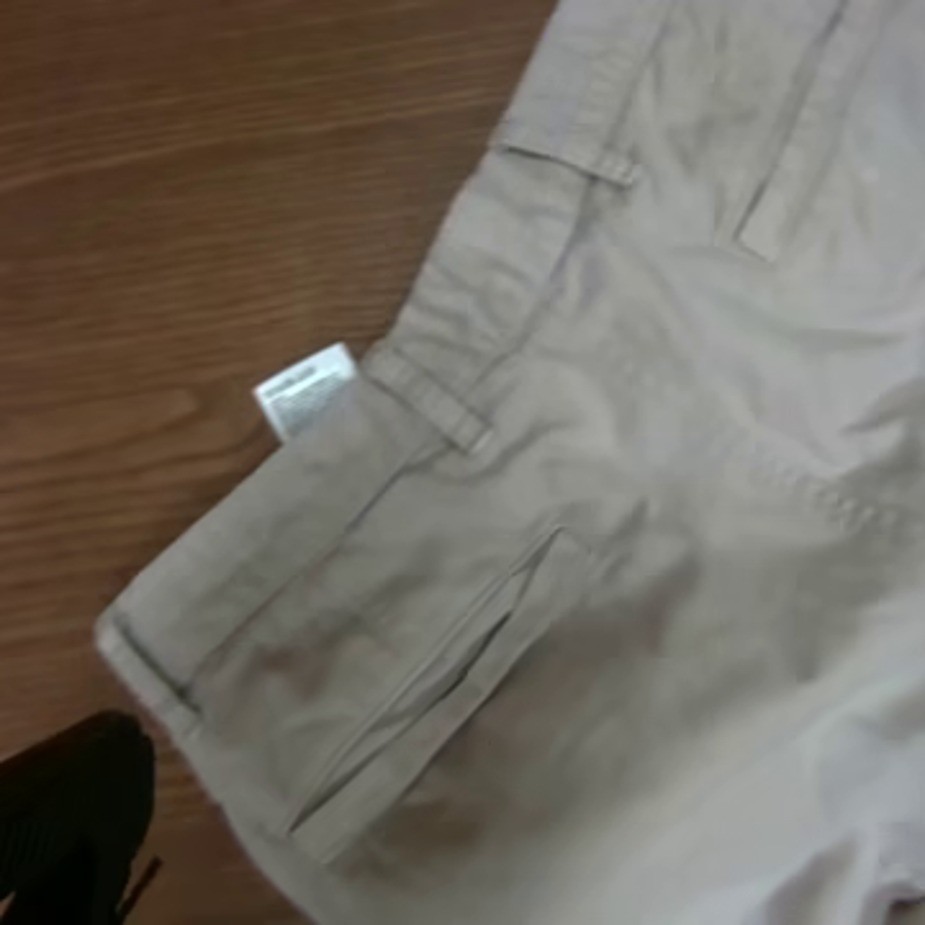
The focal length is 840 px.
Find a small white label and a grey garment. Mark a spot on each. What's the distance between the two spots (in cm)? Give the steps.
Small white label: pixel (296, 394), depth ≈ 31.3 cm
Grey garment: pixel (838, 453), depth ≈ 32.2 cm
Gap across the image ≈ 20.8 cm
Depth gap = 32.2 - 31.3 = 0.9 cm
Straight-line distance = sqrt(gap across the image^2 + depth gap^2) = sqrt(20.8^2 + 0.9^2) = 20.8 cm
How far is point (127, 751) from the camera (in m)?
0.091
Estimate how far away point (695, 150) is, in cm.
32.2
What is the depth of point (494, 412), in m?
0.317
